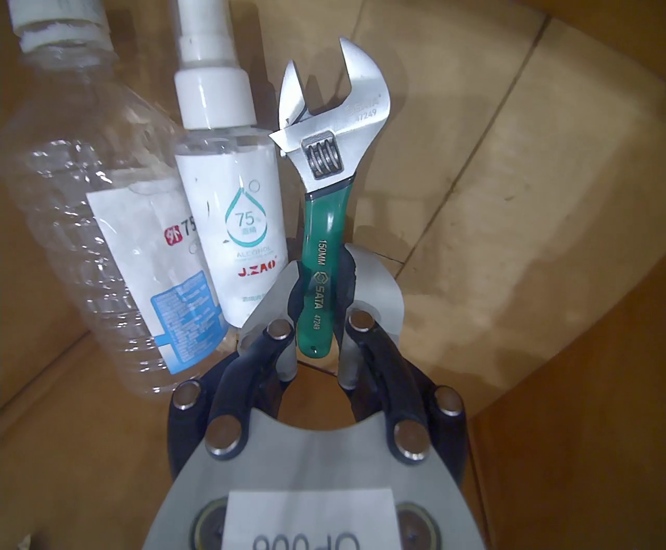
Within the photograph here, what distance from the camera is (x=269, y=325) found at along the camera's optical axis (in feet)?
0.28

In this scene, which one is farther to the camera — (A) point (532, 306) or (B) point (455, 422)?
(A) point (532, 306)

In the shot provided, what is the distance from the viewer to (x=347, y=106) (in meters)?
0.09

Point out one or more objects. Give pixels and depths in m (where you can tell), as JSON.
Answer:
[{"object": "clear water bottle", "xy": [93, 198]}, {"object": "wrench", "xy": [333, 150], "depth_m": 0.096}, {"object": "spray bottle", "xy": [230, 208], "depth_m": 0.098}]

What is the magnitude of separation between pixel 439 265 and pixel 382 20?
111mm

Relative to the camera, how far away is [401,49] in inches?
3.60

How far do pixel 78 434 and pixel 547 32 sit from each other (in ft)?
0.92

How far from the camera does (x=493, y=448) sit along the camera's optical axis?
16.2 cm

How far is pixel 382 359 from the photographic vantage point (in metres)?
0.07

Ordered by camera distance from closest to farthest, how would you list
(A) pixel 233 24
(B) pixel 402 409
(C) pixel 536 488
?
1. (B) pixel 402 409
2. (A) pixel 233 24
3. (C) pixel 536 488

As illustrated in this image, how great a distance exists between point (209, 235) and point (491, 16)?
137 mm

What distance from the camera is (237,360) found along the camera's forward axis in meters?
0.07

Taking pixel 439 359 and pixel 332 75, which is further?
pixel 439 359

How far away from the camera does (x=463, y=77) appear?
0.09 meters

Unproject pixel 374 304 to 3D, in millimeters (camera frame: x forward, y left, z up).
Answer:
(93, -19, -15)

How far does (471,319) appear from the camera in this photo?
0.15 metres

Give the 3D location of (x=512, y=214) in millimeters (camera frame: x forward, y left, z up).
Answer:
(115, -91, 24)

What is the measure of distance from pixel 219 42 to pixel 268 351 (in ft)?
0.33
